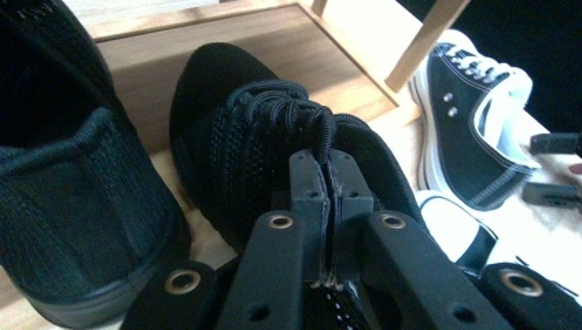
Query: Say which is nearer to the lens: the spot at pixel (291, 263) or the black knit shoe @ (234, 138).
Result: spot at pixel (291, 263)
Query: nearer the camera? the spot at pixel (546, 138) or the spot at pixel (364, 239)
Result: spot at pixel (364, 239)
Query: What depth does the camera see the spot at pixel (430, 252) at (millimetres)?
Result: 61
Query: Is it the spot at pixel (331, 176) or the spot at pixel (330, 47) that's closer to the camera?
Result: spot at pixel (331, 176)
